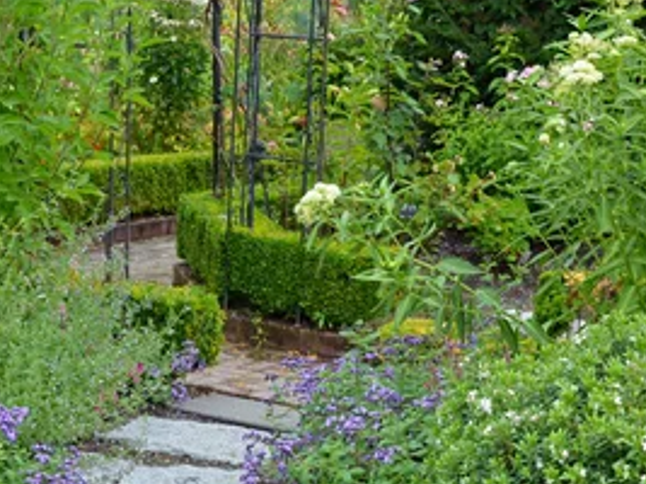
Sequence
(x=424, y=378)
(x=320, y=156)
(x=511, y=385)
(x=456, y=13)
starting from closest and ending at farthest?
(x=511, y=385), (x=424, y=378), (x=320, y=156), (x=456, y=13)

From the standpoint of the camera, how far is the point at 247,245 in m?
7.74

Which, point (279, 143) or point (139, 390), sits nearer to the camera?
point (139, 390)

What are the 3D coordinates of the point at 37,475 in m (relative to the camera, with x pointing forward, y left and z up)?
(4.48, 0.84, -0.69)

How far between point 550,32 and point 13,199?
14.3 ft

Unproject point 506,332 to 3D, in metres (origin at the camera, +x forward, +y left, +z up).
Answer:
(4.92, -0.58, -0.29)

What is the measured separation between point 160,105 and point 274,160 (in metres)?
3.54

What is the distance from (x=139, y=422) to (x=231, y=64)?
13.1 ft

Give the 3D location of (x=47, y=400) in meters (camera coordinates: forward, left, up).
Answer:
(4.82, 0.87, -0.50)

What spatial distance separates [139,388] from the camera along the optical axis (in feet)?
18.5

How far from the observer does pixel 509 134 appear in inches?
257

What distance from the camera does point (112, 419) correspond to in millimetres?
5614

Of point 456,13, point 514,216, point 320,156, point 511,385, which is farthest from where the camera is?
point 456,13

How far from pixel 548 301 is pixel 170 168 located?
5420 mm

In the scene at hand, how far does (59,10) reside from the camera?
6378mm

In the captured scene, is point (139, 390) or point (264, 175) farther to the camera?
point (264, 175)

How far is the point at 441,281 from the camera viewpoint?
192 inches

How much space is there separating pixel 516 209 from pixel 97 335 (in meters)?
1.65

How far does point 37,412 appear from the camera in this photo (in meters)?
4.79

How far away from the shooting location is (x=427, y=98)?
8.99 m

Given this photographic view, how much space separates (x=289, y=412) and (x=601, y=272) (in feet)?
5.57

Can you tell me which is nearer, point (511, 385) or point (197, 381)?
point (511, 385)

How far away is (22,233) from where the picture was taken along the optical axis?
628cm
